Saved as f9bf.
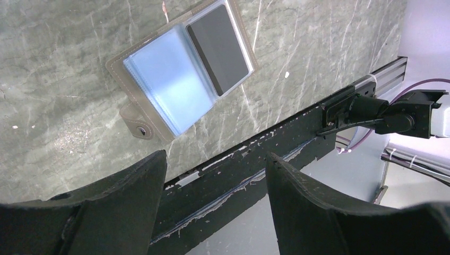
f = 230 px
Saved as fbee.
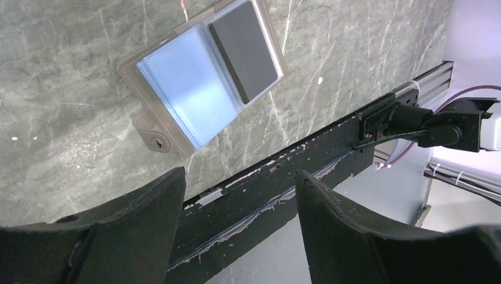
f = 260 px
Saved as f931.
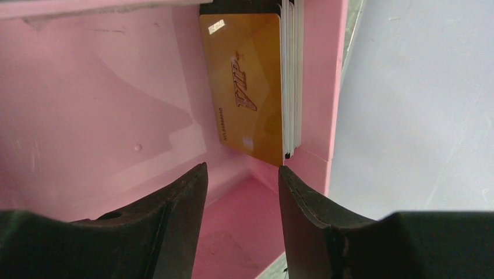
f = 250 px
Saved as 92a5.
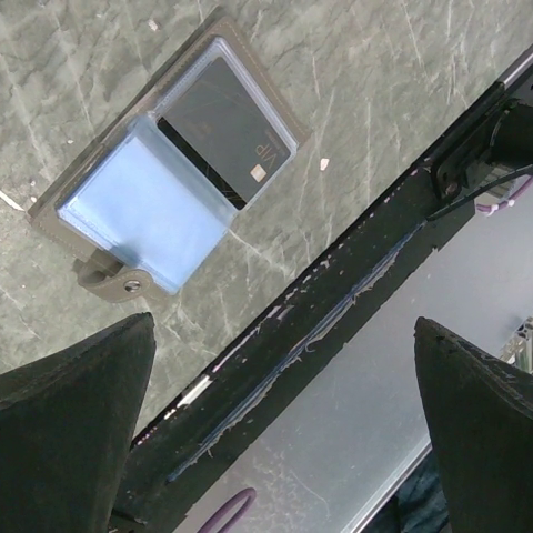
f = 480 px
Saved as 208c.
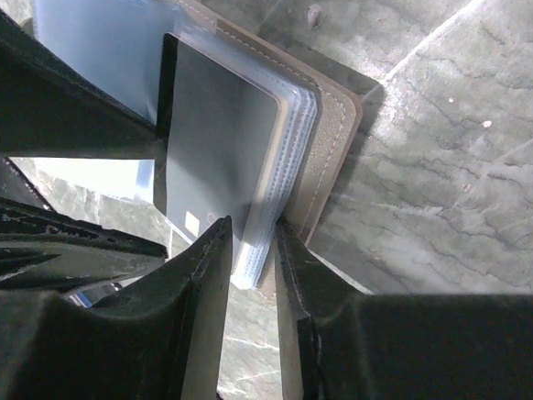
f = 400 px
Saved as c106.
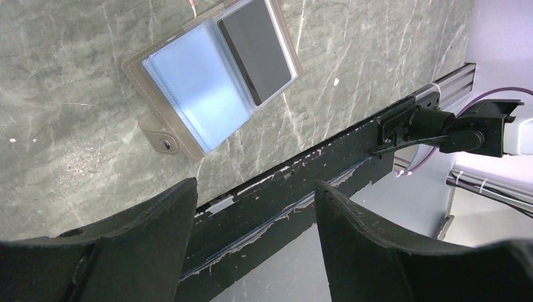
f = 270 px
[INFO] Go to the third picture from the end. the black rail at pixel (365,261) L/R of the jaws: right
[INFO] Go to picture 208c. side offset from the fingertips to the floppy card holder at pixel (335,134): right 3 cm
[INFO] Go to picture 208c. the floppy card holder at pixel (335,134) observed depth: 12 cm
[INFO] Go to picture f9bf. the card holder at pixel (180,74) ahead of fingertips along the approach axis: 11 cm
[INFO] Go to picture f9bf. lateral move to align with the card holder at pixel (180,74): left 4 cm
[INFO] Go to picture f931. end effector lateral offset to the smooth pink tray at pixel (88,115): left 7 cm
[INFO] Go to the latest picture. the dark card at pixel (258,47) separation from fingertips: 16 cm
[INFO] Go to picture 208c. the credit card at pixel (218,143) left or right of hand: left
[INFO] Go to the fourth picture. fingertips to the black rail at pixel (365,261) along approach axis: 22 cm
